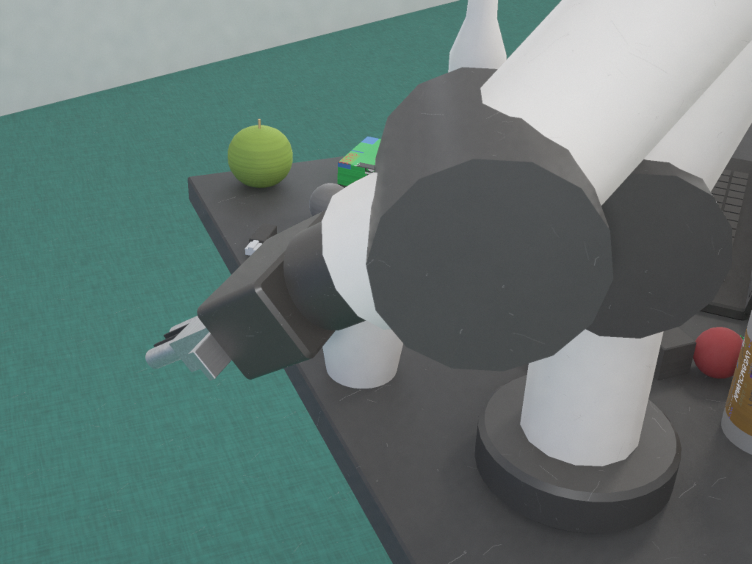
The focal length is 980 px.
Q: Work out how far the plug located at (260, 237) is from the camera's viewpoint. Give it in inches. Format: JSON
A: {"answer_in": 36.7}
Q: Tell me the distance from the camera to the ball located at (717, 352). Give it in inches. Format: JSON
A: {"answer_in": 29.9}
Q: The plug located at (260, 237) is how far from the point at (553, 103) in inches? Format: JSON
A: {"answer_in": 21.2}
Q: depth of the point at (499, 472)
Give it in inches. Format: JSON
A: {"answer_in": 25.3}
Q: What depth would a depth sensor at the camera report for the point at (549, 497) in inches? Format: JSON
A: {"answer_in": 24.4}
